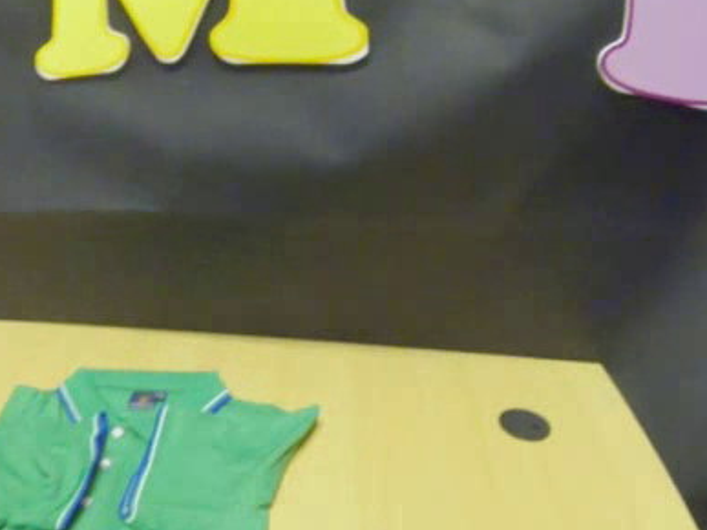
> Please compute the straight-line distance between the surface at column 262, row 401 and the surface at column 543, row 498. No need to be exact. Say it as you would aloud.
Twenty-nine centimetres.
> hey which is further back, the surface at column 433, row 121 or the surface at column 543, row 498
The surface at column 433, row 121.
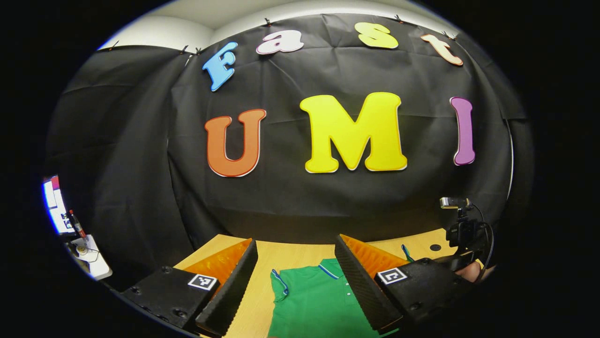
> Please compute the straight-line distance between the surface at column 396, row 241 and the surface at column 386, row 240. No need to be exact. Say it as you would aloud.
Five centimetres.
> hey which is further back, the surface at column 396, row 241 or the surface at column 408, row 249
The surface at column 396, row 241.
